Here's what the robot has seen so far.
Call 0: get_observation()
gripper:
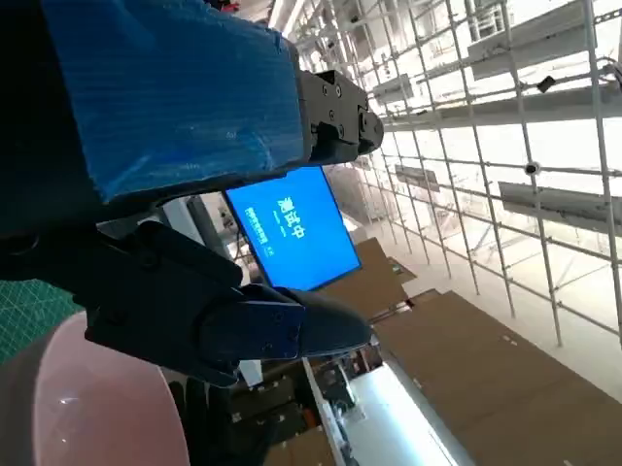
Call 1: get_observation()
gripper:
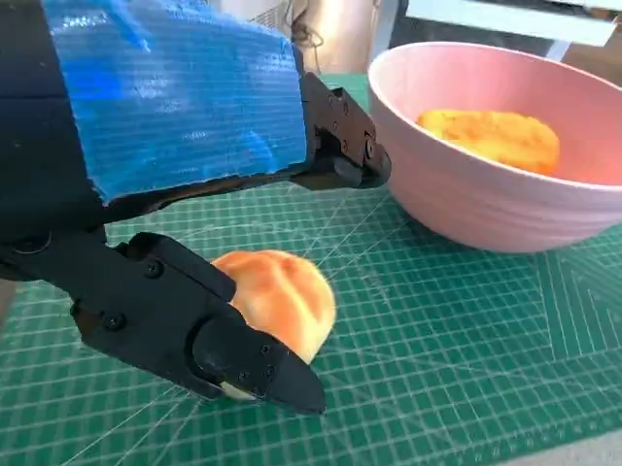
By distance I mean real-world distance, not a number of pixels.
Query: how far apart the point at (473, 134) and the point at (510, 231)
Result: 0.1 metres.
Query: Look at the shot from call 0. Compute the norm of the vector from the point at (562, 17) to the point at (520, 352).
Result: 2.2 metres.
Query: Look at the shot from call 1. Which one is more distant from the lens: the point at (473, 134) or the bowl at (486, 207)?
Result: The point at (473, 134).
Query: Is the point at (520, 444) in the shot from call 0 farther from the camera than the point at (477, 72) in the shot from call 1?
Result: Yes.
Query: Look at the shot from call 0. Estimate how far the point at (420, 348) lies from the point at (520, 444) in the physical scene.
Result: 1.0 metres.
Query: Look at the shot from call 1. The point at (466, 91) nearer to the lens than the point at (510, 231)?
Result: No.
